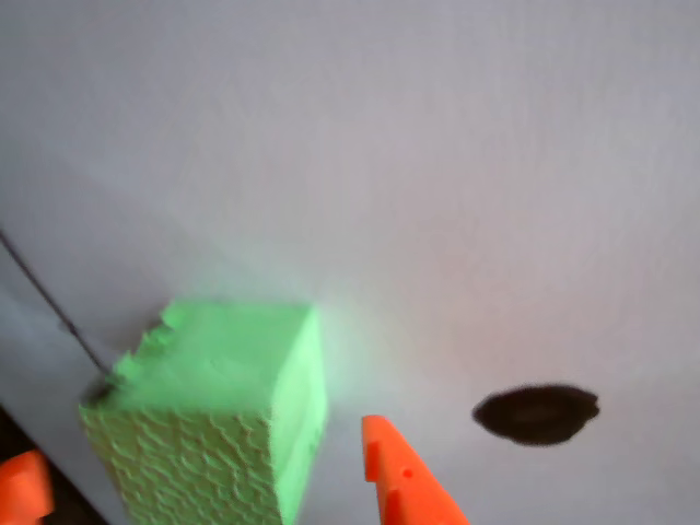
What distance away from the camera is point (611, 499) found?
7.7 cm

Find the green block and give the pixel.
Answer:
(218, 428)

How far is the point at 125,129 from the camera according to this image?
0.188 ft
